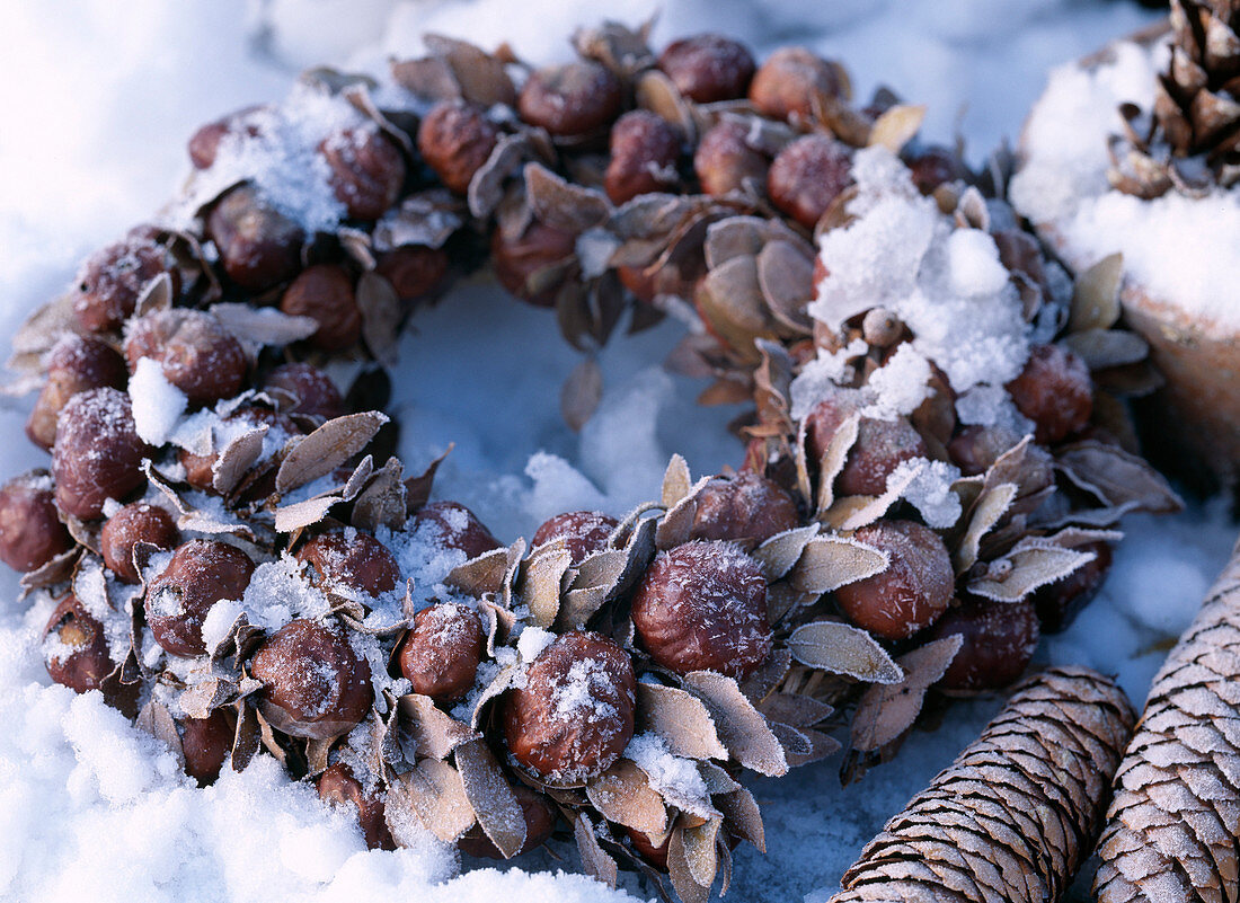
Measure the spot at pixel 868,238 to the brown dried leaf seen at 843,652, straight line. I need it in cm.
8.9
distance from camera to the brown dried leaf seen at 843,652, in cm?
28.8
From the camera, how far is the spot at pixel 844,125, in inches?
13.7
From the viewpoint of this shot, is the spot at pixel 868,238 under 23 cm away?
no
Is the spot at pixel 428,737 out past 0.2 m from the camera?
yes
